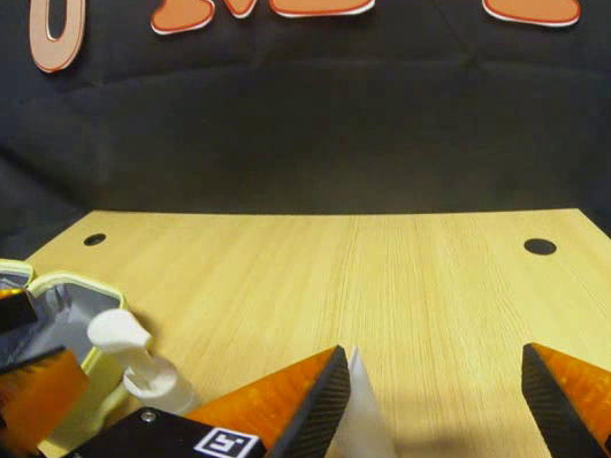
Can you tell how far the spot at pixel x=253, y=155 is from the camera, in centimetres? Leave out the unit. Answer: 61.3
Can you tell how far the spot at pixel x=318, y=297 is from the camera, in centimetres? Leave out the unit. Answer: 46.4
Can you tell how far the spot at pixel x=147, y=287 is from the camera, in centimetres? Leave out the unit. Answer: 52.2
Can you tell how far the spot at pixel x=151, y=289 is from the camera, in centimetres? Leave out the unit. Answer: 51.6
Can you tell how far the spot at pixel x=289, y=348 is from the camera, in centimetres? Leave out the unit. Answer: 38.9
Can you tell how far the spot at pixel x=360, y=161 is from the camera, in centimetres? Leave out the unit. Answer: 58.5
